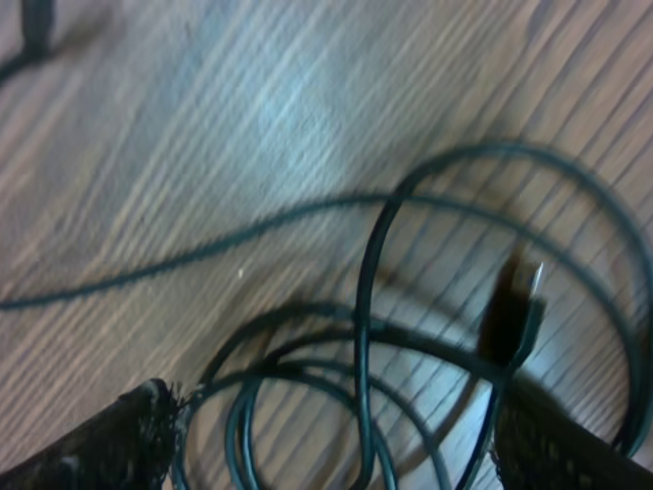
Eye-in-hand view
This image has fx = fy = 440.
How far from the camera would you say point (x=523, y=178) is? Give it in mm. Return JSON.
=> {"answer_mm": 169}
Give me the range from the camera to point (x=226, y=80). Give it in mm. Return JSON.
=> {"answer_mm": 167}
Is point (x=471, y=409) less than 400 millimetres from the camera? Return JSON.
=> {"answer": true}
